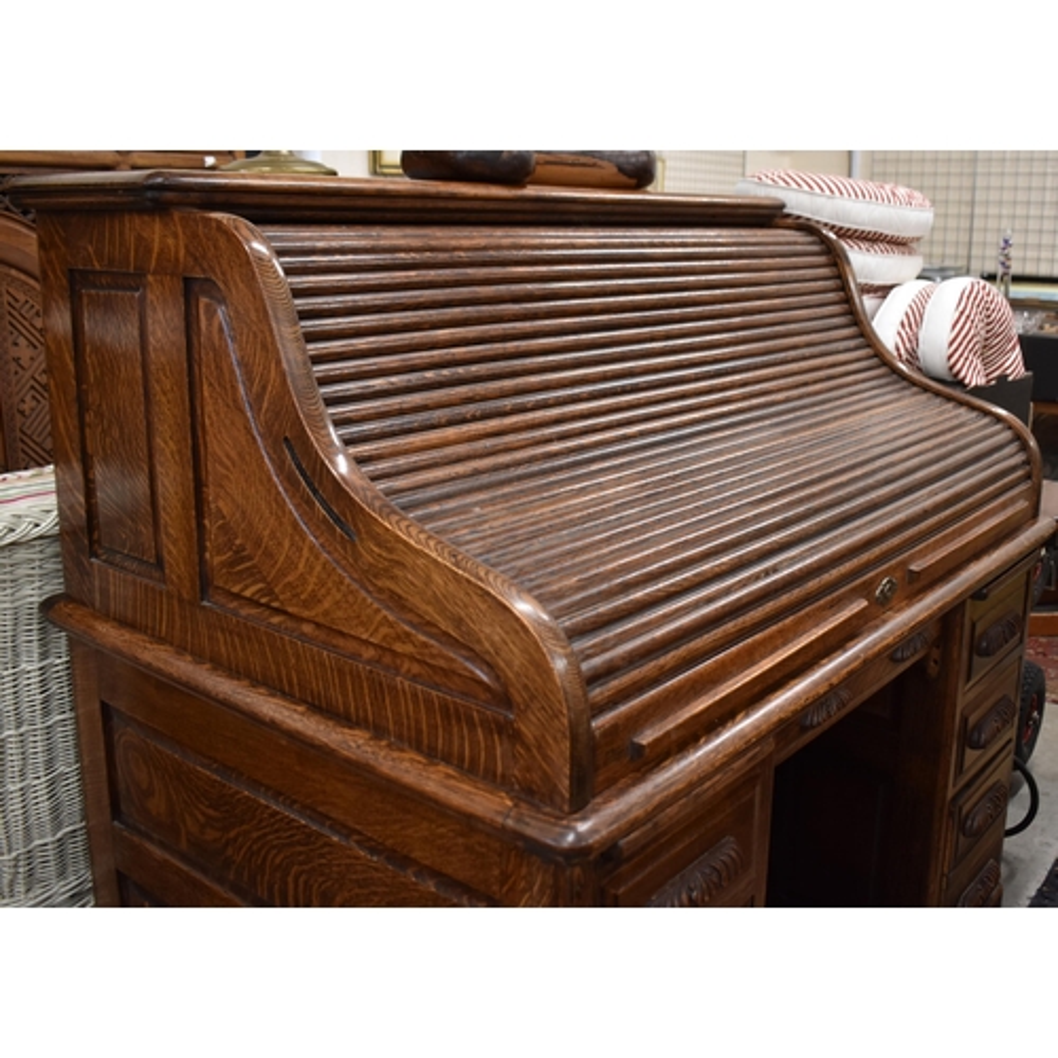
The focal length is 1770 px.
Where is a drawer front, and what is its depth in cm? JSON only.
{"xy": [697, 853], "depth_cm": 242.1}
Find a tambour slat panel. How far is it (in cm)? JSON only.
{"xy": [640, 424], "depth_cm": 272.1}
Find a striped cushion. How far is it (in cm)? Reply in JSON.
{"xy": [847, 204], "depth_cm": 391.1}
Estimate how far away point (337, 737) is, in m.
2.31
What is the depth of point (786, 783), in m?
3.50
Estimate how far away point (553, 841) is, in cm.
209.5
